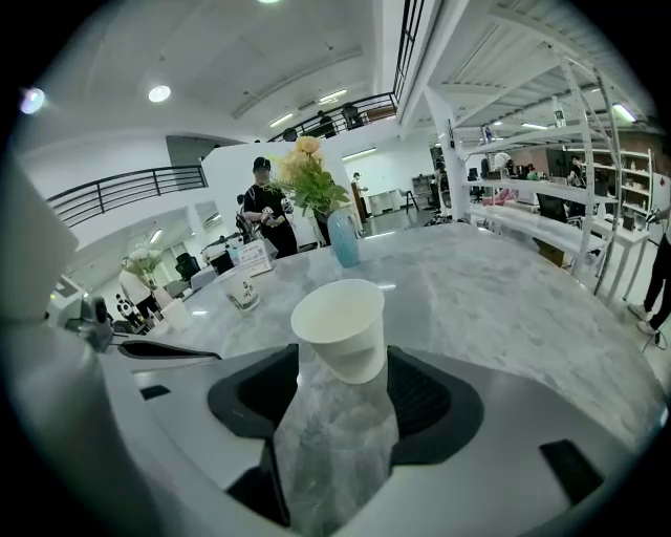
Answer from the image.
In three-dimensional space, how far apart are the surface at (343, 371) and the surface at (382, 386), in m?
Approximately 0.039 m.
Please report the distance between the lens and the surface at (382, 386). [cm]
Approximately 11.7 cm.
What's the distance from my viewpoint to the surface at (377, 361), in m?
Approximately 0.124 m.
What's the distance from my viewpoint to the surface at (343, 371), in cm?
Approximately 11.4 cm.
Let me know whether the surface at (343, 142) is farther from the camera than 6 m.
Nope.
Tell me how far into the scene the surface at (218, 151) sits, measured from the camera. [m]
Approximately 3.007 m.
